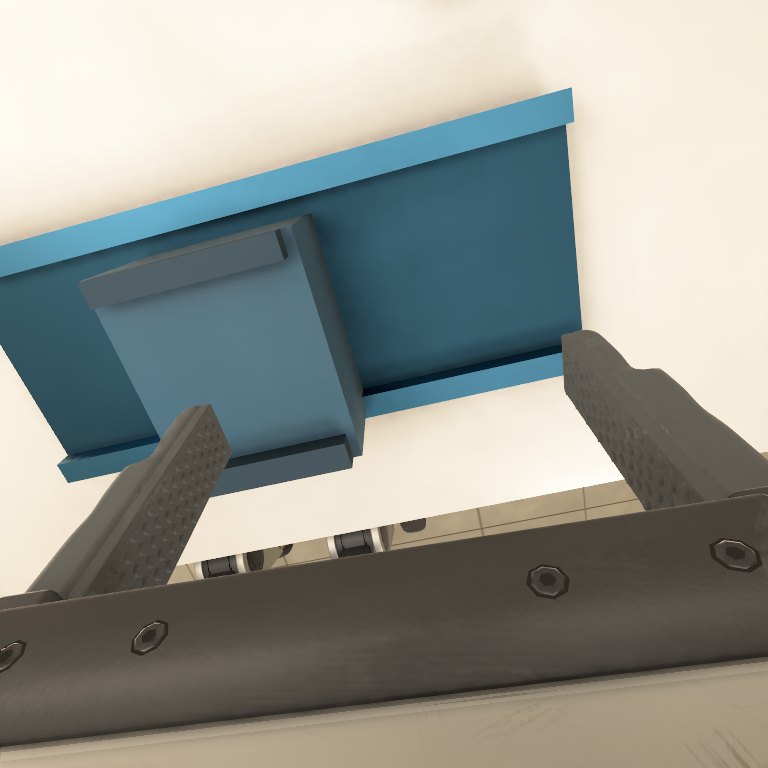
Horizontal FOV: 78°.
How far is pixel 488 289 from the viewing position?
11.02 inches

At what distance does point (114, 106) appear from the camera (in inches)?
10.27

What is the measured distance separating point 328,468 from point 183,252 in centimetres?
12.5

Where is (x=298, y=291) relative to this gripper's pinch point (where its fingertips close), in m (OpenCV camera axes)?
(-0.039, -0.046, 0.064)

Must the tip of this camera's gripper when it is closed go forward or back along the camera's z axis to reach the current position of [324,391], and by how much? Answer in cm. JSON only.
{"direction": "forward", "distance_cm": 8.5}

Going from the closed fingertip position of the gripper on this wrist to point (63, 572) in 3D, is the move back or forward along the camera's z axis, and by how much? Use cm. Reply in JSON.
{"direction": "back", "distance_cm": 5.8}

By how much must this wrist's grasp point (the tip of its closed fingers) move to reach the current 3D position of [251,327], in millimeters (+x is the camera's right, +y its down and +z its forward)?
(-63, -31, 71)

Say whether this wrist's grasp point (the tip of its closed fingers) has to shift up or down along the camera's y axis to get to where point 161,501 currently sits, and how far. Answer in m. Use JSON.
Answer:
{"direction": "down", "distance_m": 0.025}

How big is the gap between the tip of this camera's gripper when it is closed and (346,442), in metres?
0.097

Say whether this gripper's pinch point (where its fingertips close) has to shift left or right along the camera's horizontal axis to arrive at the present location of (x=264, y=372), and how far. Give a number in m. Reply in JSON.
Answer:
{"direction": "left", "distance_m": 0.059}

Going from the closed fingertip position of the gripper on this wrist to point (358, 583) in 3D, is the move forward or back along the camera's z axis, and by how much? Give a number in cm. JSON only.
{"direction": "back", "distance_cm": 9.1}

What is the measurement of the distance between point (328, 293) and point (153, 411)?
109 mm

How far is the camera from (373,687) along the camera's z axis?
0.049 meters

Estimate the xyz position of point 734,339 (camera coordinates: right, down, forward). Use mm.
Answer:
(232, -29, 315)

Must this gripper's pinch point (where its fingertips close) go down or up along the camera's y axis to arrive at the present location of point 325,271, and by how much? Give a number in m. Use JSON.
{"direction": "up", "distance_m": 0.067}

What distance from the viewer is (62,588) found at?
0.299ft

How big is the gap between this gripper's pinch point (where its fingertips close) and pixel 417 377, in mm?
151

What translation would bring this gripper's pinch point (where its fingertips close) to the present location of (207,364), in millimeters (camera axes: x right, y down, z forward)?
(-86, -14, 79)

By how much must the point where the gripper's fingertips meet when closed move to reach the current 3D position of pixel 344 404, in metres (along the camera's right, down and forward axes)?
(-0.020, 0.006, 0.088)

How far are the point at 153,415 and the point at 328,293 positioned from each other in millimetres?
111
